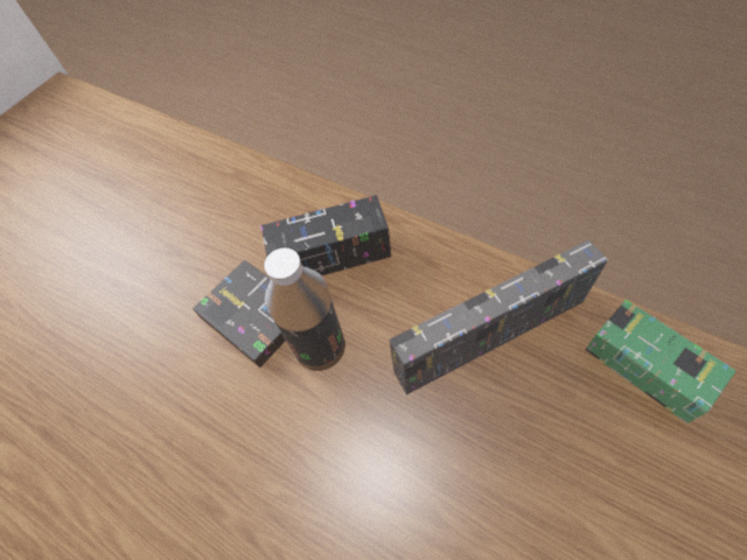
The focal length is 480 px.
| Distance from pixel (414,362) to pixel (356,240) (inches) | 7.2 |
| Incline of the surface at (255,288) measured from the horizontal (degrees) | 0 |
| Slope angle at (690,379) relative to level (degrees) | 0 |
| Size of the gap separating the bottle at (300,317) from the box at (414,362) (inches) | 2.5 |
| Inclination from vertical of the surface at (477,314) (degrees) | 90 |
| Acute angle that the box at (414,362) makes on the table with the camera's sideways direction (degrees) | 27 |
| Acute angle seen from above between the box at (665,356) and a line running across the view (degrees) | 45 |
